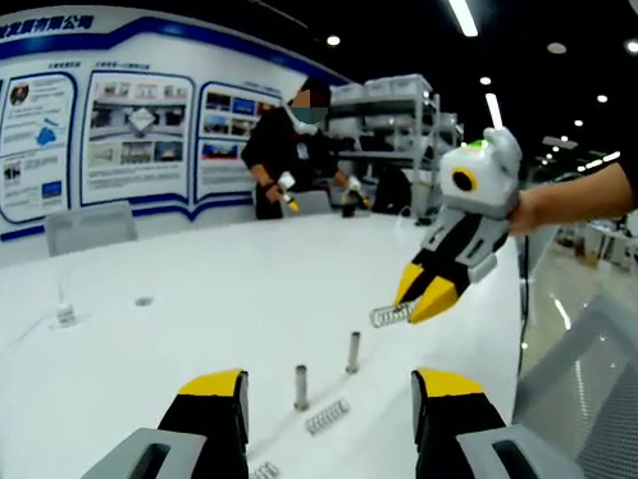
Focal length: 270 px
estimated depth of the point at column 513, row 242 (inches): 44.8
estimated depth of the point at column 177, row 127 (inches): 74.8
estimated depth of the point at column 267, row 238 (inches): 39.2
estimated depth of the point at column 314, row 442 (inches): 8.1
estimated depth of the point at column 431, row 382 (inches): 3.3
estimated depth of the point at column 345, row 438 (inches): 8.3
